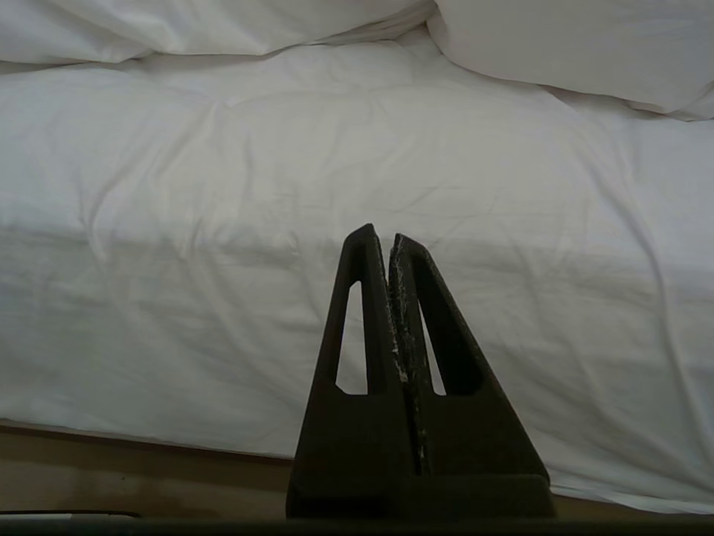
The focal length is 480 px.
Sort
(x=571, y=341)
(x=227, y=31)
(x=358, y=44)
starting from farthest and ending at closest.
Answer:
(x=358, y=44)
(x=227, y=31)
(x=571, y=341)

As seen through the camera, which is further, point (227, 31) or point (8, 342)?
point (227, 31)

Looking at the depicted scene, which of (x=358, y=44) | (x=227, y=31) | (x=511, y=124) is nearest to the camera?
(x=511, y=124)

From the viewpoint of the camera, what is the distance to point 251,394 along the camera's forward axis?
1.229 feet

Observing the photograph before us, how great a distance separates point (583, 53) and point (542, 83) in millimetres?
40

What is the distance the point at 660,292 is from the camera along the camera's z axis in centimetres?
28.5

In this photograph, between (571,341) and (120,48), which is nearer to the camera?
(571,341)

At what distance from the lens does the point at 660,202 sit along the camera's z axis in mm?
304

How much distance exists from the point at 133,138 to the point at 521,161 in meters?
0.271

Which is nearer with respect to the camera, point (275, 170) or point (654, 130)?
point (275, 170)

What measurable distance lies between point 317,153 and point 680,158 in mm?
247

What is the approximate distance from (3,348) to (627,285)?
468mm

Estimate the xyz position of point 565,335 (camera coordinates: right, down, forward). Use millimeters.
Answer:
(130, 42, 303)

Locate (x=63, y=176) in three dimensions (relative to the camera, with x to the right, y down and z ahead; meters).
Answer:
(-0.202, -0.063, 0.328)

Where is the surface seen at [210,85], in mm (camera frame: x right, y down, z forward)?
(-123, -152, 402)

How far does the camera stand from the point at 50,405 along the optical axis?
42.6 centimetres

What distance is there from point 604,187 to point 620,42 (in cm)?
10.0

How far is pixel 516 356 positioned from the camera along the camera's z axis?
0.312 metres

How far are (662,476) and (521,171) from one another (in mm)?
256

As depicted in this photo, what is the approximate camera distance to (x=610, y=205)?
0.990 ft

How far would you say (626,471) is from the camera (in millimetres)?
366

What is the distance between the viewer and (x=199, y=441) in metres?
0.413

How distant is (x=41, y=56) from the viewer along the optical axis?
1.385ft
